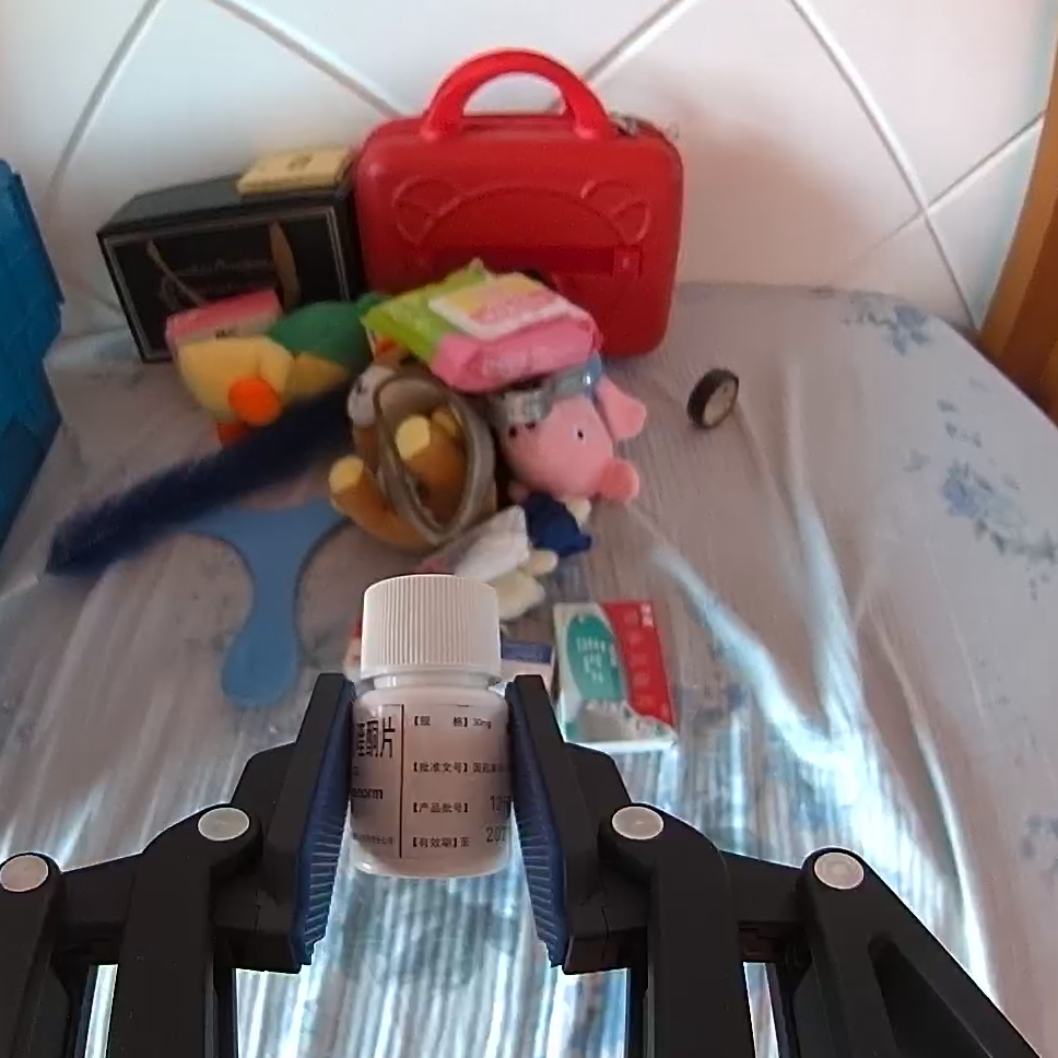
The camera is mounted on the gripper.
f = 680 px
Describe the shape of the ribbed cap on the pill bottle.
Short cylinder.
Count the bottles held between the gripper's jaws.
One.
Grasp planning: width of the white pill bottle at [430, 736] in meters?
Around 0.025m.
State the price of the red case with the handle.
Can't tell from the photo.
